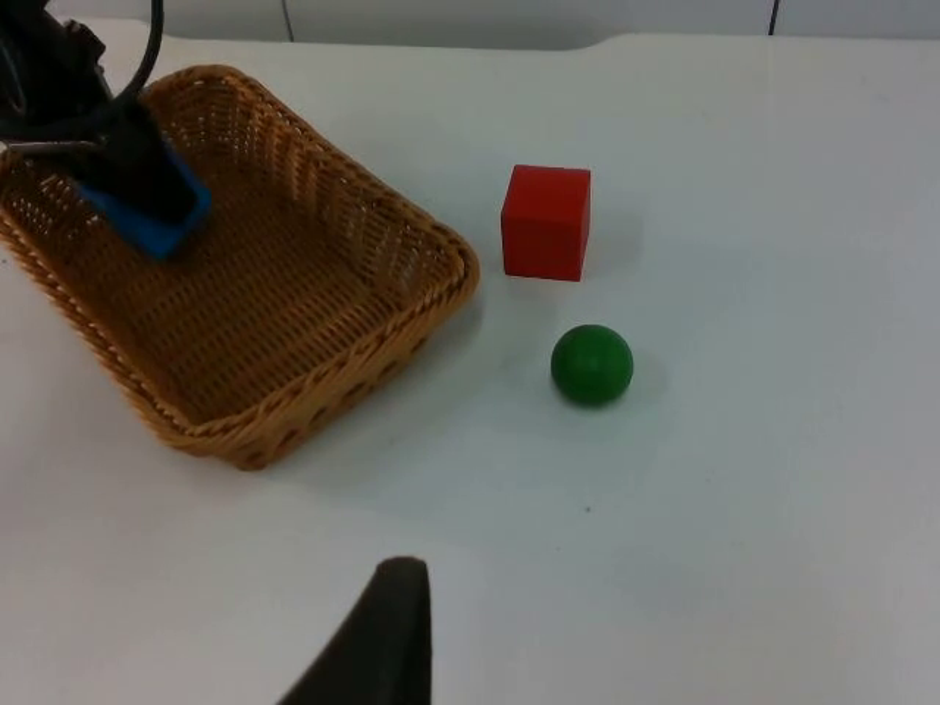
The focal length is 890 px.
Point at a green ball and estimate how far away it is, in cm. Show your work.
Position in the image: (592, 360)
Opposite edges: (551, 365), (632, 365)
Size in pixels = 632 - 551 = 81 px
Physical size ~ 4.2 cm
Depth = focal length * physical size / size in pixels = 890 * 4.2 / 81 = 46.1 cm
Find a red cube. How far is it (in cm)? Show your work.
Position in the image: (547, 209)
Opposite edges: (541, 277), (549, 168)
Size in pixels = sqrt((549 - 541)**2 + (277 - 168)**2) = 109 px
Physical size ~ 6.4 cm
Depth = focal length * physical size / size in pixels = 890 * 6.4 / 109 = 52.3 cm
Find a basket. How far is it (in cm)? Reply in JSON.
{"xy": [315, 279], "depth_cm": 54.4}
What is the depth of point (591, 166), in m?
0.615
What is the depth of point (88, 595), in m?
0.427
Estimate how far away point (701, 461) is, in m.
0.453
